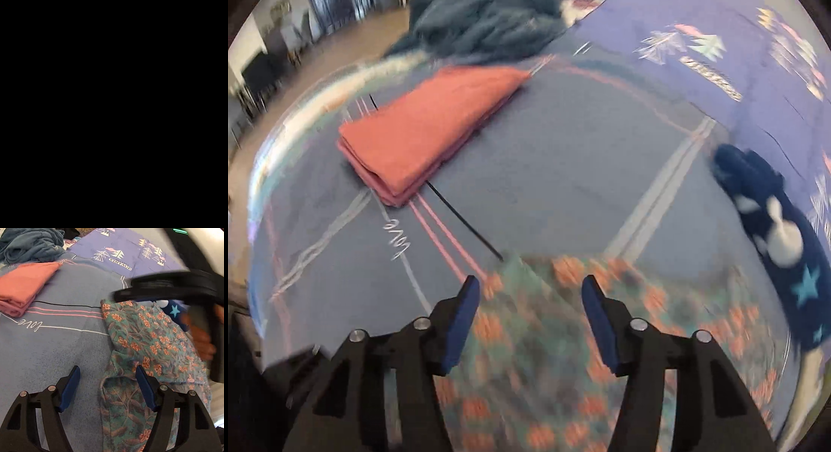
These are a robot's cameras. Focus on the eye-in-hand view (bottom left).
(1) What is the distance between the camera and the floral garment seen at column 144, row 338?
Solution: The distance between the lens and the floral garment seen at column 144, row 338 is 18.0 cm.
(2) what is distance of the bed seen at column 40, row 348 to the camera
Solution: Seen from the camera, the bed seen at column 40, row 348 lies at a depth of 12.7 cm.
(3) Please verify whether the lens is less than 200 cm from the surface at column 157, row 263.
Solution: yes
(4) When you look at this picture and think about how far things are from the camera, which would you say is nearer, the surface at column 106, row 430 or the star pillow seen at column 174, row 310?
Solution: Weighing the surface at column 106, row 430 against the star pillow seen at column 174, row 310 for camera distance, the nearer is the surface at column 106, row 430.
(5) Between the surface at column 132, row 380 and the surface at column 125, row 303, which is further from where the shot was taken?
Solution: Measured from the camera, the farther of the surface at column 125, row 303 and the surface at column 132, row 380 is the surface at column 125, row 303.
